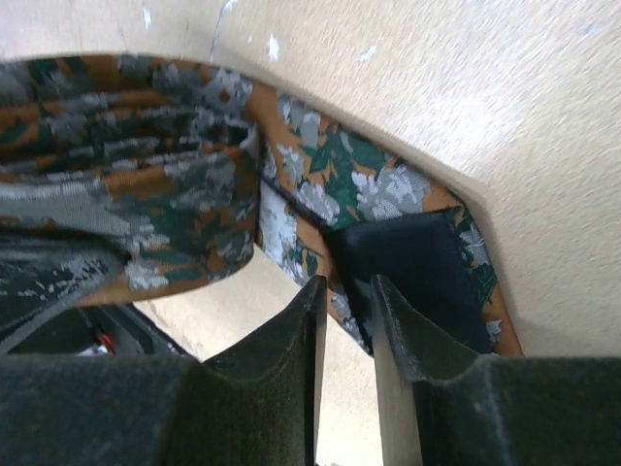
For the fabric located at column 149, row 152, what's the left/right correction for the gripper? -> Left: 6.6 centimetres
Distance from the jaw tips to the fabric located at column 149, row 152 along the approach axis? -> 2.8 centimetres
